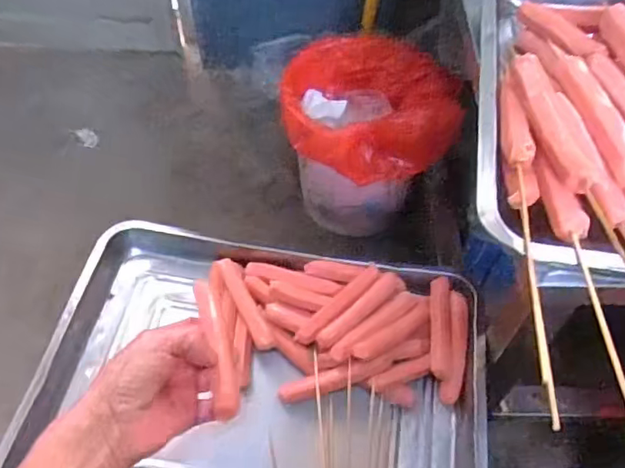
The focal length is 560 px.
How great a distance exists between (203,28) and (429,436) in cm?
91.9

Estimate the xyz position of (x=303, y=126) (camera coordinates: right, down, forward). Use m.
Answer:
(-0.012, -0.152, 0.798)

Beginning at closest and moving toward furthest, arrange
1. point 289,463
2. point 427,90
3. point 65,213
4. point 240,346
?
1. point 289,463
2. point 240,346
3. point 427,90
4. point 65,213

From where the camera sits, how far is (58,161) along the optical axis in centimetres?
110.6

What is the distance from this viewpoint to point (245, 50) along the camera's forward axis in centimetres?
112.8

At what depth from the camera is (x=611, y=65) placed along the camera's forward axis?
384 millimetres

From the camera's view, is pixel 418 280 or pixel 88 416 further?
pixel 418 280

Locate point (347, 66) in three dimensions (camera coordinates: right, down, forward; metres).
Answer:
(0.055, -0.262, 0.886)

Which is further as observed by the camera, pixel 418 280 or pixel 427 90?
pixel 427 90

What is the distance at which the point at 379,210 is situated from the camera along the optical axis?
0.91 m

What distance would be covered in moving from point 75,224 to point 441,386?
2.553 feet

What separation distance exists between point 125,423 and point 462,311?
36.5 cm

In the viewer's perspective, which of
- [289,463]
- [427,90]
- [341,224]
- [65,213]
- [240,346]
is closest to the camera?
[289,463]

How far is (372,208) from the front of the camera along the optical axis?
909 millimetres

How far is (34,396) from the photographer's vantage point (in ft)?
1.73

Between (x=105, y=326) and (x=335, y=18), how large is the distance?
2.317ft

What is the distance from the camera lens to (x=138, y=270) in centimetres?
66.1

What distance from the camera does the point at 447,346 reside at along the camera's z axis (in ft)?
1.86

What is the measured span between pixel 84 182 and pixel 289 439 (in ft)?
2.52

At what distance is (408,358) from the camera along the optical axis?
1.865 feet

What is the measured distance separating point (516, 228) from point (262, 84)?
2.892ft

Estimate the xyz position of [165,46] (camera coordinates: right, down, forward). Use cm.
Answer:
(-32.6, -41.7, 126.0)
